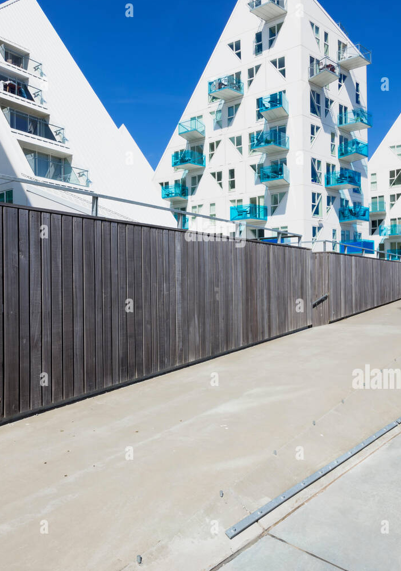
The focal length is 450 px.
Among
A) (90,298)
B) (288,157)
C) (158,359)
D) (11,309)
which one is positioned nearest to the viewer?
(11,309)

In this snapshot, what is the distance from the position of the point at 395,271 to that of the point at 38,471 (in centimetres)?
1778

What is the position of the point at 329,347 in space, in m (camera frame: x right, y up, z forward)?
(2.70, -1.28, 9.34)

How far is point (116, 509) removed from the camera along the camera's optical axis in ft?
11.3

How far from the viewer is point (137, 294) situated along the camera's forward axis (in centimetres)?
703

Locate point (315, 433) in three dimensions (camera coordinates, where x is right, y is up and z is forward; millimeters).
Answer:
(1205, -1542, 4741)

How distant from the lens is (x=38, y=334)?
563cm

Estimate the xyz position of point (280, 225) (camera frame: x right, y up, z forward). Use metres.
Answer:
(5.45, 4.12, 29.96)

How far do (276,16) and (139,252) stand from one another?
28963 mm

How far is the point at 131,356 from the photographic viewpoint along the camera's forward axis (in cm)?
693

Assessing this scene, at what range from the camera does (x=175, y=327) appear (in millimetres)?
7767

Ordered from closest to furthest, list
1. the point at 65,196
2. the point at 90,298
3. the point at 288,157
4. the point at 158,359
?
1. the point at 90,298
2. the point at 158,359
3. the point at 65,196
4. the point at 288,157

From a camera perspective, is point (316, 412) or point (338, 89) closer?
point (316, 412)

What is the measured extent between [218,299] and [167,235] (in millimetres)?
1837

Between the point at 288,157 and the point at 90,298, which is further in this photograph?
the point at 288,157

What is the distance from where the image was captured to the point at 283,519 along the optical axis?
3385mm

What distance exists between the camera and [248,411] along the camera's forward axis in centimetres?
557

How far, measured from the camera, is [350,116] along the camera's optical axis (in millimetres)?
31840

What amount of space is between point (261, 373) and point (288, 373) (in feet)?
1.45

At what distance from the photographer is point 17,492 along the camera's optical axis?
3777 mm

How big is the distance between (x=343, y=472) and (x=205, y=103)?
34.8m

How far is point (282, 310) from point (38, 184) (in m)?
6.93

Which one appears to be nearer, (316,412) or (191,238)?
(316,412)
